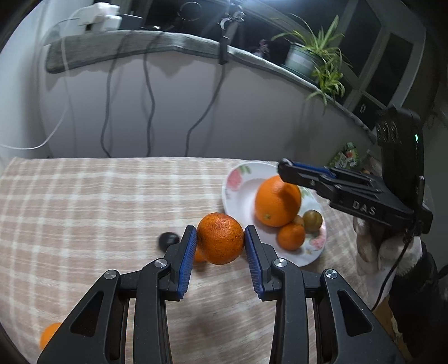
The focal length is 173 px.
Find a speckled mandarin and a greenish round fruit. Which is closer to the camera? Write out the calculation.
Speckled mandarin: pixel (221, 238), depth ≈ 10.8 cm
Greenish round fruit: pixel (312, 220), depth ≈ 22.1 cm
Depths: 10.8 < 22.1
Answer: speckled mandarin
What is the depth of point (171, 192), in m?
0.227
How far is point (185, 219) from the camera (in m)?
0.208
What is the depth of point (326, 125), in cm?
56.4
